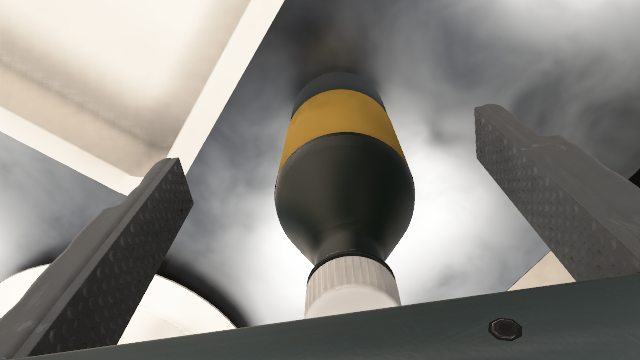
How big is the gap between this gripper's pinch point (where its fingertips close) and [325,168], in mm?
9

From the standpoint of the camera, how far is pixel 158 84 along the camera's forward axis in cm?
33.6

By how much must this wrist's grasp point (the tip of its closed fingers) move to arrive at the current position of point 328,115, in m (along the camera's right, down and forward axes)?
(0.001, -0.023, 0.033)

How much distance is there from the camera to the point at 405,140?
0.357 metres

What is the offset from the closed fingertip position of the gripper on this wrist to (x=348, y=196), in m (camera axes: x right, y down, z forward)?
(0.008, 0.017, -0.020)

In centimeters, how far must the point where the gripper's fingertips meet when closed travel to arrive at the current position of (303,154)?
1.1

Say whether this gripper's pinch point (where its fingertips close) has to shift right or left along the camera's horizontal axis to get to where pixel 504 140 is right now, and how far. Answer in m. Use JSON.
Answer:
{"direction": "right", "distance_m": 0.061}

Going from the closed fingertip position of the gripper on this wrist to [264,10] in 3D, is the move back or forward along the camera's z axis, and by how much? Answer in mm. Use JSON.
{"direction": "forward", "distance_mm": 53}

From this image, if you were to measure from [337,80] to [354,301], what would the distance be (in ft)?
0.628

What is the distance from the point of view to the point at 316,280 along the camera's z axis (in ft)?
0.511

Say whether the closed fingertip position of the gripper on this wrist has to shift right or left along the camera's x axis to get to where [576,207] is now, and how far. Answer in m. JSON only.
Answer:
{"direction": "right", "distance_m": 0.061}

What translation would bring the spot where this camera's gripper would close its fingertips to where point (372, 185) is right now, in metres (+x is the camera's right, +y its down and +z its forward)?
(0.018, 0.012, -0.013)

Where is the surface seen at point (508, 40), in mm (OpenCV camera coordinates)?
(130, -96, 324)

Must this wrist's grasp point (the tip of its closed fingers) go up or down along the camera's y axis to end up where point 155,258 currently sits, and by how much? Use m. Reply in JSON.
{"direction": "down", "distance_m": 0.038}

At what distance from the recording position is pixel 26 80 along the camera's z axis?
325 mm

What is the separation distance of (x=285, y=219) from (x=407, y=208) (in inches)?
2.16

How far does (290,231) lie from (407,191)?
0.182 ft

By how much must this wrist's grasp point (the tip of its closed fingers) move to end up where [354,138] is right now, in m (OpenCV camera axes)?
(0.012, -0.009, 0.003)

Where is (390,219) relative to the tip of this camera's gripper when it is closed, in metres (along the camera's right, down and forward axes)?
(0.026, 0.026, -0.015)

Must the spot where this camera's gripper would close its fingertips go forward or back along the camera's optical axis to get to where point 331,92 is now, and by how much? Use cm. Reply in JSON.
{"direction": "forward", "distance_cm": 7.2}
